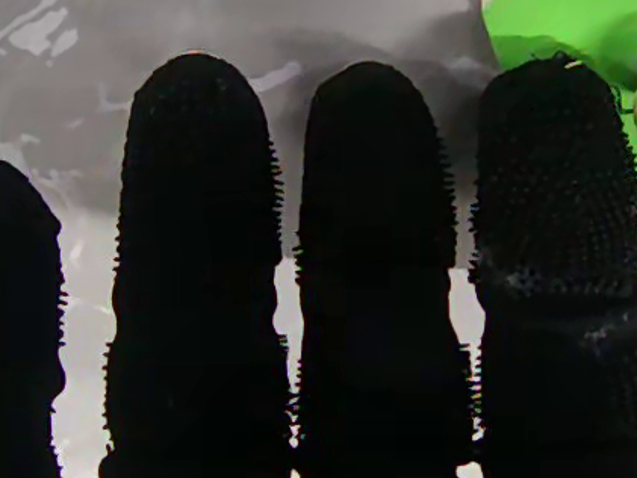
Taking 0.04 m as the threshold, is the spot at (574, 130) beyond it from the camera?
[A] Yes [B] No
[A]

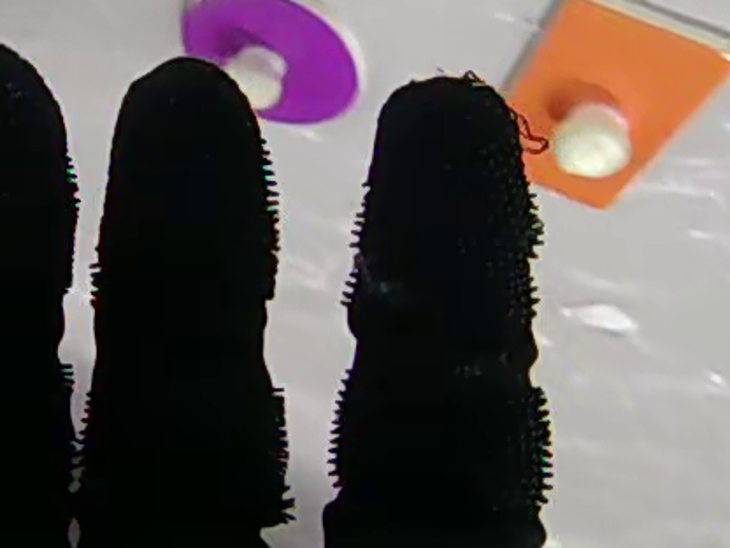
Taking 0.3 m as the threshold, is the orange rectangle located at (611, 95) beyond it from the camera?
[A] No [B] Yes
[A]

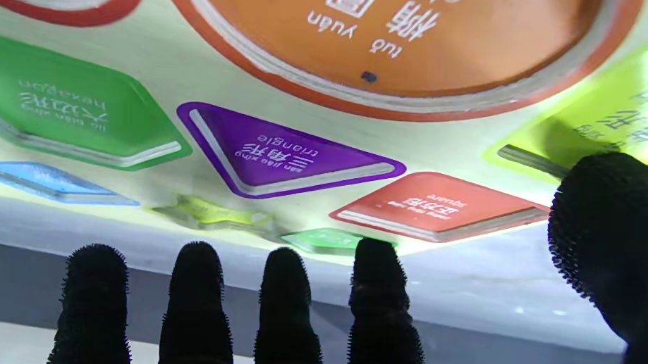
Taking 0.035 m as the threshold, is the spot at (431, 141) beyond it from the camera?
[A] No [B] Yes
[B]

